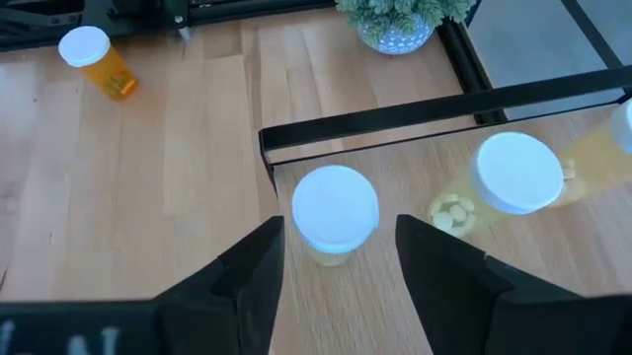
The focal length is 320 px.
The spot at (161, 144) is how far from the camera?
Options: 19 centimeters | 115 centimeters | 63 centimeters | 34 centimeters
34 centimeters
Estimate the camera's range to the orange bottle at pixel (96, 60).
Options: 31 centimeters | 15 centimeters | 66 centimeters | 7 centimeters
31 centimeters
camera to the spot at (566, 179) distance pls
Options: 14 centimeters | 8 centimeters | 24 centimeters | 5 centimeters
14 centimeters
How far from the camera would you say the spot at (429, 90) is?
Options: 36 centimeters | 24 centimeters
36 centimeters
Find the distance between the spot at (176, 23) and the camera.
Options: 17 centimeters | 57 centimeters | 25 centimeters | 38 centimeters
38 centimeters
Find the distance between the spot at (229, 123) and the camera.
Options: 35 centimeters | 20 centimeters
35 centimeters
